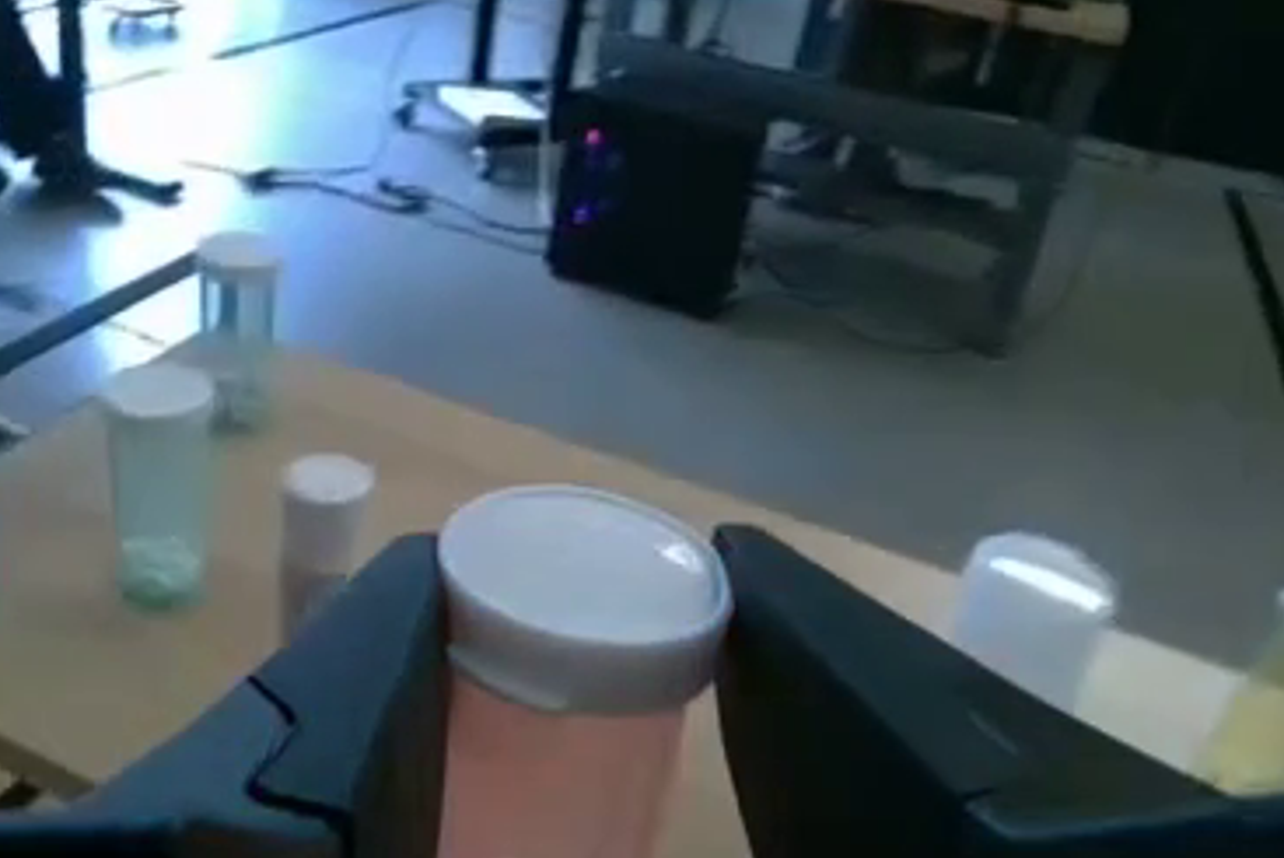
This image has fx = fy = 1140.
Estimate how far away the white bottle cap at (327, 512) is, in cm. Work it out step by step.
Real size ≈ 2.4 cm
Opposite edges: (325, 572), (329, 457)
Size in pixels = sqrt((329 - 325)^2 + (572 - 457)^2) = 115 px
Depth = focal length * real size / size in pixels = 1140 * 2.4 / 115 = 23.8 cm
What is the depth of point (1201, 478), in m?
2.485
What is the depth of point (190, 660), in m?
0.283
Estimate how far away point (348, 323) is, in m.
2.554
